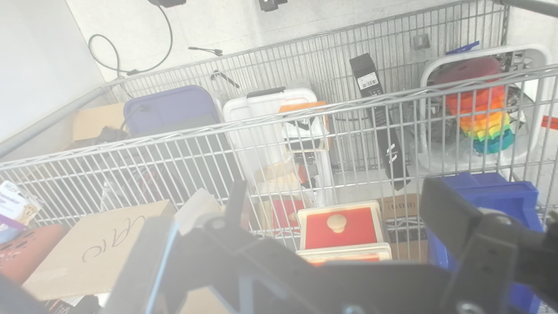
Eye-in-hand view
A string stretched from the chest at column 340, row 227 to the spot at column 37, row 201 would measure 71.7 cm.
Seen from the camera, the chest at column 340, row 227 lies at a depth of 53.7 cm.
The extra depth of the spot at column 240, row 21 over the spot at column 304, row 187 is 16.5 cm.
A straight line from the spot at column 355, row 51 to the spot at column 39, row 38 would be 107.1 cm long.
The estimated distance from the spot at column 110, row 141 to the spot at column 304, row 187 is 64.7 cm.
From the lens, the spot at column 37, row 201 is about 76.5 cm away.
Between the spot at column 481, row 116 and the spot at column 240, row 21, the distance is 84.6 cm.
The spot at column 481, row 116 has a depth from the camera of 84.0 cm.
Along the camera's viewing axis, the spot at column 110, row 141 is 104.5 cm out.
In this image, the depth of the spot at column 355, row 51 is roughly 107.5 cm.
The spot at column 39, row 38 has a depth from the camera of 108.4 cm.
